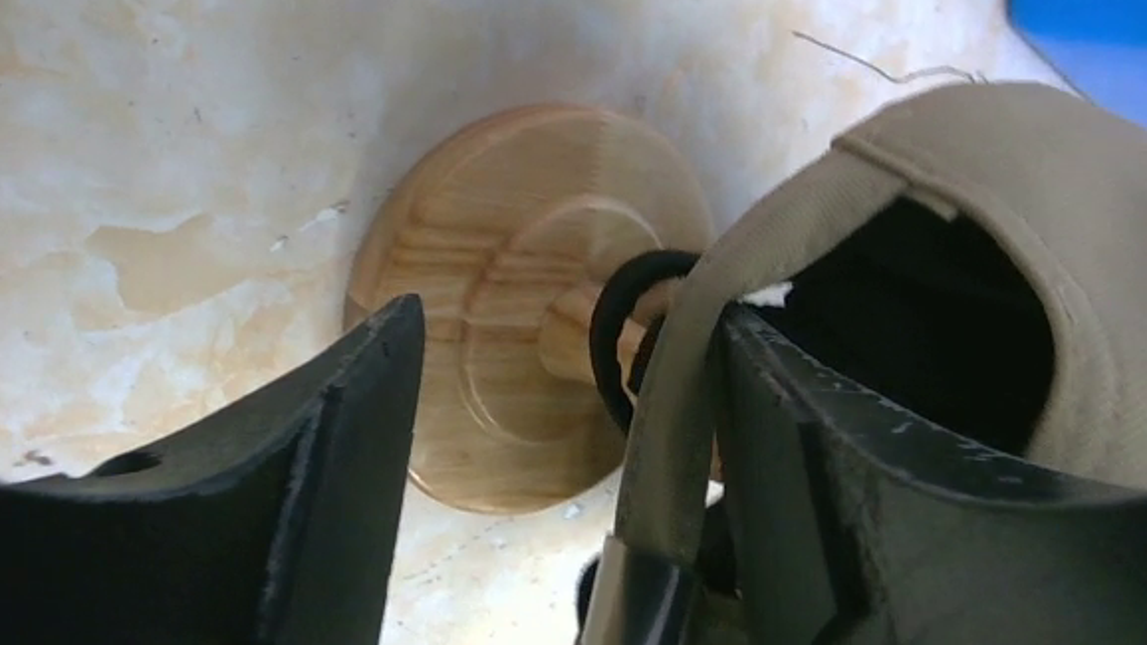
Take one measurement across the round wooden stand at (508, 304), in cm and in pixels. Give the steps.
True size ≈ 14.5 cm
Endpoints: (431, 496), (589, 108)
Apparent size = √((589 - 431)² + (496 - 108)²) = 419 px
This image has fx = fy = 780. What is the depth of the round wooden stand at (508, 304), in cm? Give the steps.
Depth = focal length × true size / apparent size = 780 × 14.5 / 419 = 27.0 cm
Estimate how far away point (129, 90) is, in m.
0.205
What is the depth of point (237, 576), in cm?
6.8
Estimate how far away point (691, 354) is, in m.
0.140
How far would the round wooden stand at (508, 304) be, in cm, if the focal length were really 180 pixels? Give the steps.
Depth = focal length × true size / apparent size = 180 × 14.5 / 419 = 6.2 cm
